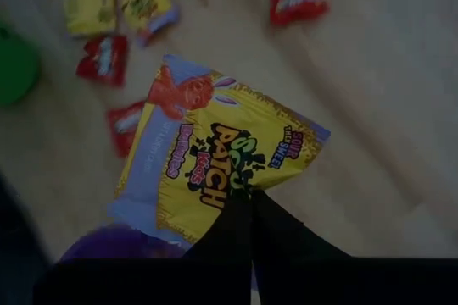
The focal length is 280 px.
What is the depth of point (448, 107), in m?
0.35
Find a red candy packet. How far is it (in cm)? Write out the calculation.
Position in the image: (102, 67)
Opposite edges: (99, 81), (104, 36)
Span in the image = √((104 - 99)² + (81 - 36)²) = 45 px
Physical span ≈ 6.5 cm
Depth = focal length × physical span / span in the image = 280 × 6.5 / 45 = 40.4 cm
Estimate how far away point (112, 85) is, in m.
0.41
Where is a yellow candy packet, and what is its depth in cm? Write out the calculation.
Position in the image: (91, 13)
Opposite edges: (65, 18), (116, 18)
Span in the image = 116 - 65 = 51 px
Physical span ≈ 7.6 cm
Depth = focal length × physical span / span in the image = 280 × 7.6 / 51 = 41.7 cm
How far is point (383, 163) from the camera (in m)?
0.36
